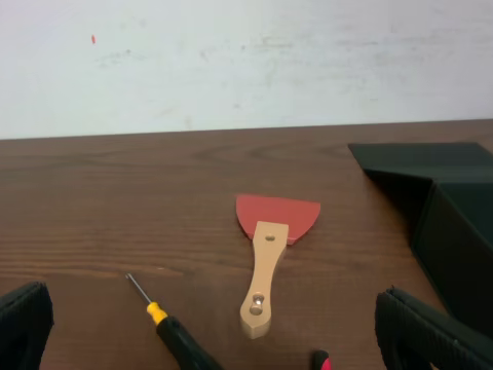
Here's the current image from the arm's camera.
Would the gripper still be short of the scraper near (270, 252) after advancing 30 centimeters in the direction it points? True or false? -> false
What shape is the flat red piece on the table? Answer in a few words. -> Roughly a half circle
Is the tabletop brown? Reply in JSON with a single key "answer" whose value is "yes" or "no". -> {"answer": "yes"}
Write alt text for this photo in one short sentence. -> A few hand tools and a dark box lie on a brown wooden table in front of a white wall.
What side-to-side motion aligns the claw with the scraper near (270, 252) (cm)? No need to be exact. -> 5 centimeters to the right
